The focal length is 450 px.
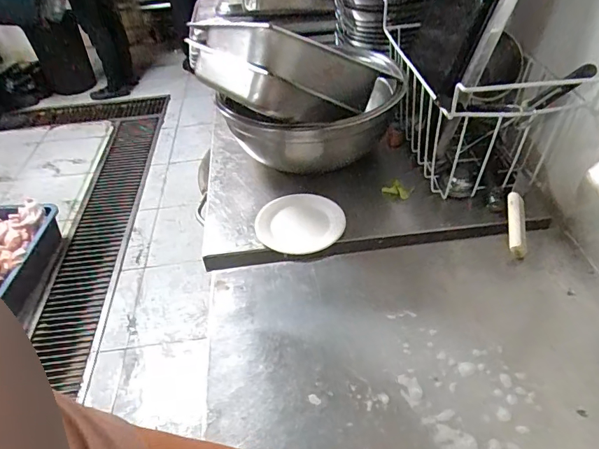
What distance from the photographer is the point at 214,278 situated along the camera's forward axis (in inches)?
27.47

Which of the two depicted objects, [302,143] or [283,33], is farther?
[302,143]

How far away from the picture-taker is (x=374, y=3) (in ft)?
3.626

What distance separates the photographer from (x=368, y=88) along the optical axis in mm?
857

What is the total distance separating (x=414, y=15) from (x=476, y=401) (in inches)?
35.99

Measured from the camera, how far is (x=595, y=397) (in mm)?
515

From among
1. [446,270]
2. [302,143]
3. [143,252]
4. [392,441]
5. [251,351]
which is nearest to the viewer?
[392,441]

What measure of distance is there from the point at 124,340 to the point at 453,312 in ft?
4.602

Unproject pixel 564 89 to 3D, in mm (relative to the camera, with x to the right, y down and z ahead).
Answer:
(413, -210, 695)

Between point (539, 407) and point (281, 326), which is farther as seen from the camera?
point (281, 326)

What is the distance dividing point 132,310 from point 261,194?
1.215m

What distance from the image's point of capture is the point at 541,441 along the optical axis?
0.487 m

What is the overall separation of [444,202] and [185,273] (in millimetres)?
1270

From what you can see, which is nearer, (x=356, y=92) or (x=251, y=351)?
(x=251, y=351)

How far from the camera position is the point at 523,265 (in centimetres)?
66.8

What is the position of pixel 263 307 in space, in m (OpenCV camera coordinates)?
(-0.052, 0.119, 0.639)

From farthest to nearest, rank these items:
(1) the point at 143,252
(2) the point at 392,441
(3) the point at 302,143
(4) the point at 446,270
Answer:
(1) the point at 143,252
(3) the point at 302,143
(4) the point at 446,270
(2) the point at 392,441

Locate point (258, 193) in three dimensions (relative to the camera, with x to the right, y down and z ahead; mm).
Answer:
(-77, -59, 845)

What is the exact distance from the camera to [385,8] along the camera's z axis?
3.542ft

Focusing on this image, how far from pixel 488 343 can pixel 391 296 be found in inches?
5.51

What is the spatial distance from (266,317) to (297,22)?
1.022 meters

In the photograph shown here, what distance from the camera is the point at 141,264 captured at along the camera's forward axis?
6.425ft

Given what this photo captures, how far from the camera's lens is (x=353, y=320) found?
615 mm
